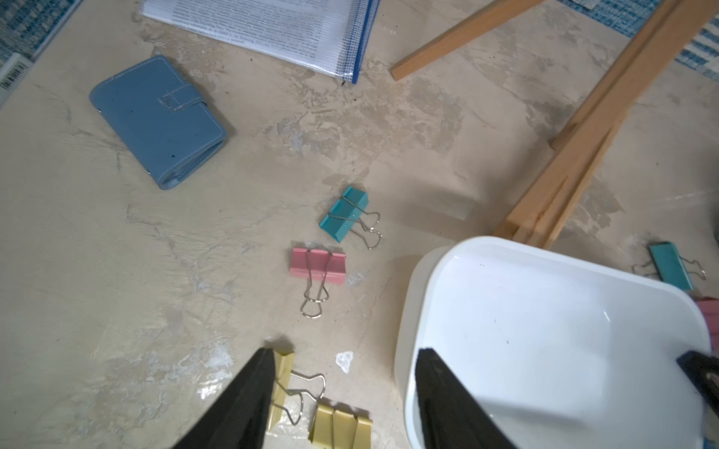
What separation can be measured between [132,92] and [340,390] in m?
0.307

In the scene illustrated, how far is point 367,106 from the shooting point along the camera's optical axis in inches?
10.99

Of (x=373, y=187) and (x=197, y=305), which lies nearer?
(x=197, y=305)

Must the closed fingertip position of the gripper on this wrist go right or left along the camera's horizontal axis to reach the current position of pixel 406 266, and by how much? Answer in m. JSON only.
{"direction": "right", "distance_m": 0.059}

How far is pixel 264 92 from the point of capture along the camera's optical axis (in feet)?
0.863

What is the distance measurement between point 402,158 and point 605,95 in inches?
6.25

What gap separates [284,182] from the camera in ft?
0.819

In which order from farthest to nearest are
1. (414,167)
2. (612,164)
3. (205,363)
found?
(612,164) → (414,167) → (205,363)

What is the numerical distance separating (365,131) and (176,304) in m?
0.237

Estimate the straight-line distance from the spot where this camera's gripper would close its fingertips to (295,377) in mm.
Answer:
155

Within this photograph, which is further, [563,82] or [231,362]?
[563,82]

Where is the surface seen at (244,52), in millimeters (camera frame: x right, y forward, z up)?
(-109, 267, 165)

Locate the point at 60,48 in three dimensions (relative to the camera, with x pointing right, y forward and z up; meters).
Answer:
(-0.273, 0.237, 0.151)

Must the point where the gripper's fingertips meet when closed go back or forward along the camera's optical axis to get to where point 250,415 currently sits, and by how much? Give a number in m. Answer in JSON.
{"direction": "back", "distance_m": 0.022}

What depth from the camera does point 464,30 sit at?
20.7 cm

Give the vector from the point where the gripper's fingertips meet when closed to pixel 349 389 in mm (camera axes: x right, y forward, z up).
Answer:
(1, 129, -93)

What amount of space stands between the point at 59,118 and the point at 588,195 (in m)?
0.563

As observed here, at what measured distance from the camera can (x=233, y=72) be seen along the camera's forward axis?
0.857ft

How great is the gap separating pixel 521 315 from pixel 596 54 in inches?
14.50

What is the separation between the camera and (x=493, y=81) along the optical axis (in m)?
0.315

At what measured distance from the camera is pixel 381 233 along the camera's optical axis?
0.256m

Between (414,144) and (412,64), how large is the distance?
7.6 cm

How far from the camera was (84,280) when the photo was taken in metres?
0.208

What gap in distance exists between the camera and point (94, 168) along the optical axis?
22.4cm

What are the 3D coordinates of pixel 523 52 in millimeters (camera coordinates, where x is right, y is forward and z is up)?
(234, 332, 206)

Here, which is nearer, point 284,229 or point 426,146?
point 284,229

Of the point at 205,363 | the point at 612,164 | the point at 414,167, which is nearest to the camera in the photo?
the point at 205,363
